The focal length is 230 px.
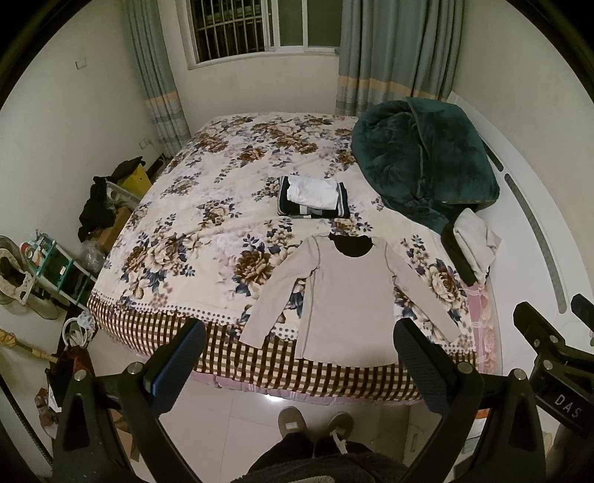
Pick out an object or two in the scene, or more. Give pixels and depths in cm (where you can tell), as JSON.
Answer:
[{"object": "pale folded garment", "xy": [473, 242], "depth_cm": 70.6}, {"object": "barred window", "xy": [259, 26]}, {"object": "dark green blanket", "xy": [423, 159], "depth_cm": 85.0}, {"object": "bed", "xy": [193, 237], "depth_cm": 83.3}]

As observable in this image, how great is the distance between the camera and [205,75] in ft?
4.431

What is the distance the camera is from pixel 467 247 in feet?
2.335

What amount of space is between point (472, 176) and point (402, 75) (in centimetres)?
95.3

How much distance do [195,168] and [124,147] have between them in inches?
45.07

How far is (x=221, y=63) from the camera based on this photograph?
4.135 feet

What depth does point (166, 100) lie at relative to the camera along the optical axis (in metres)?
1.414

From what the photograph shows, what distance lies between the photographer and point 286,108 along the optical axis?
155.6cm

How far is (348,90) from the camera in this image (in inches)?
50.18

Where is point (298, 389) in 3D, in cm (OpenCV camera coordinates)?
(0.1, 39.9, 56.6)

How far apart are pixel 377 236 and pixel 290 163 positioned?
0.558 metres

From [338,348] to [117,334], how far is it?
818mm

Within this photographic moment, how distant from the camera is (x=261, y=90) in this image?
4.759 feet

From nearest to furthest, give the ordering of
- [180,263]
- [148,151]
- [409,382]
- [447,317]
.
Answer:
[409,382] → [447,317] → [180,263] → [148,151]

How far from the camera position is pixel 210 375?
0.617 meters

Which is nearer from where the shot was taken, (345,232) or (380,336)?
(380,336)

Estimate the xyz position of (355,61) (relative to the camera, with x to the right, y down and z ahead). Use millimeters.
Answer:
(384, -1250, 1082)

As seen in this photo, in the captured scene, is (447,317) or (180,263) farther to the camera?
(180,263)
